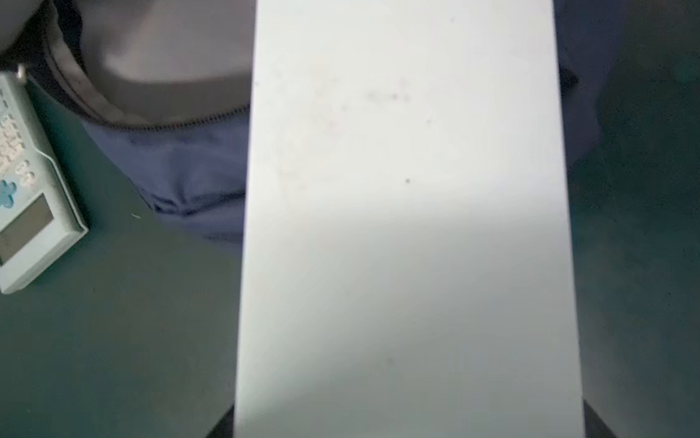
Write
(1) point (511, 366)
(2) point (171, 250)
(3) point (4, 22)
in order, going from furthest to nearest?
(2) point (171, 250) > (3) point (4, 22) > (1) point (511, 366)

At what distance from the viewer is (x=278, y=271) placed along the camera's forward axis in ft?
0.266

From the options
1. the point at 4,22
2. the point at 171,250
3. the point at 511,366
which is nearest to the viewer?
the point at 511,366

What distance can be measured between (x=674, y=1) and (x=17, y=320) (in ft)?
1.641

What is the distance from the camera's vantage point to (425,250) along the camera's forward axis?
3.05 inches

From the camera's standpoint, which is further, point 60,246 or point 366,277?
point 60,246

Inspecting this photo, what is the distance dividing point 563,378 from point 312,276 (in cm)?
4.8

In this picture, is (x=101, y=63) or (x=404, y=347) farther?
(x=101, y=63)

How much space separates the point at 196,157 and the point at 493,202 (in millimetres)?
149

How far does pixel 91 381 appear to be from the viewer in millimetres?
340

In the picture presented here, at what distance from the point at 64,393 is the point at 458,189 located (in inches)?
14.76

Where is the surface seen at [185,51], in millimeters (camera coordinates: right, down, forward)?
(-75, -73, 198)

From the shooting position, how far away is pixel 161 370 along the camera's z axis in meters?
0.318

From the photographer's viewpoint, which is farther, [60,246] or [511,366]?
[60,246]

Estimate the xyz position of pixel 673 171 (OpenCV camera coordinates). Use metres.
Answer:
(0.175, -0.024, 0.204)

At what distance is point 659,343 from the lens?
0.208 metres

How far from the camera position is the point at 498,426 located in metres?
0.073

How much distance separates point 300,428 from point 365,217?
0.036 m

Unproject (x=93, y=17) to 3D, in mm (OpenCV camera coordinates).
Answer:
(-122, -92, 209)

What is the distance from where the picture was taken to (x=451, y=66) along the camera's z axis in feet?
0.263

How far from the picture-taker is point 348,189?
0.081 meters

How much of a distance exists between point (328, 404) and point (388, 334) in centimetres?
1.5

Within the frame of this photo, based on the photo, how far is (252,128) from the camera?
85mm
